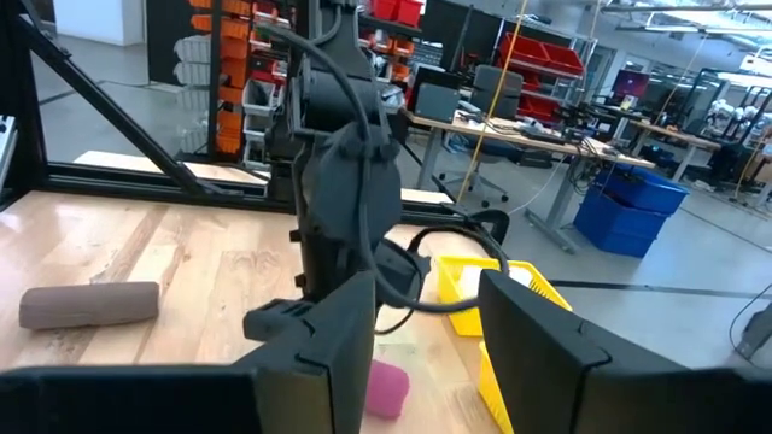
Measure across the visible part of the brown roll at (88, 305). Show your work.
Physical size ≈ 3.9 cm
Edge pixels: (87, 284), (90, 325)
Size in pixels = √((90 - 87)² + (325 - 284)²) = 41 px
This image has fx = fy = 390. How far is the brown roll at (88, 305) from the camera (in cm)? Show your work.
Depth = focal length · physical size / size in pixels = 390 · 3.9 / 41 = 37.1 cm
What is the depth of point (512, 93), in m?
3.23
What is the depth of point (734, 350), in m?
2.21
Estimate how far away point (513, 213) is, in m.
3.35
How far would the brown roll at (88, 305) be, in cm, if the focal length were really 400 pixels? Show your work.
Depth = focal length · physical size / size in pixels = 400 · 3.9 / 41 = 38.0 cm
